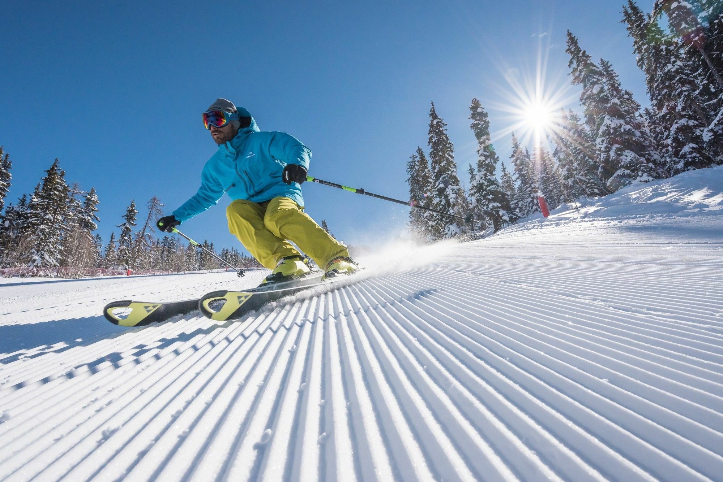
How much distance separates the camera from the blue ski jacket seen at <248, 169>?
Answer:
The depth is 206.8 cm.
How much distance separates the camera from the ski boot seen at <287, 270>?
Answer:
The depth is 186.4 cm.
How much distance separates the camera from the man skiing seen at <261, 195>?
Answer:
The depth is 205.8 cm.
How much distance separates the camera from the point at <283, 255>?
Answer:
The depth is 191.9 cm.
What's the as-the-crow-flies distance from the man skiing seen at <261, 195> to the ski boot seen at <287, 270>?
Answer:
51.1 cm or so.
